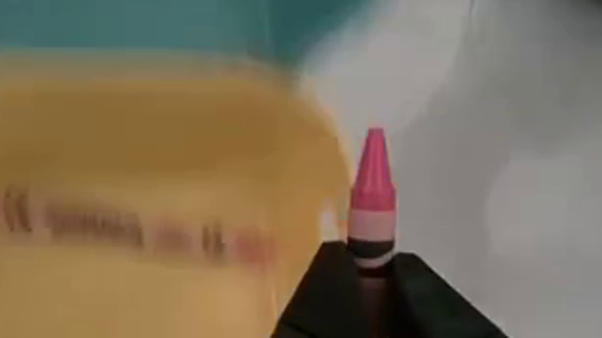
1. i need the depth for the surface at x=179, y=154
Approx. 196 millimetres.
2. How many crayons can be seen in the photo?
There is one crayon.
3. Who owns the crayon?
I can't tell from the photo who owns the crayon.
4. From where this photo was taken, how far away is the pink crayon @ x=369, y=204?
Approx. 96 millimetres.
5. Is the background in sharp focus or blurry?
Blurry
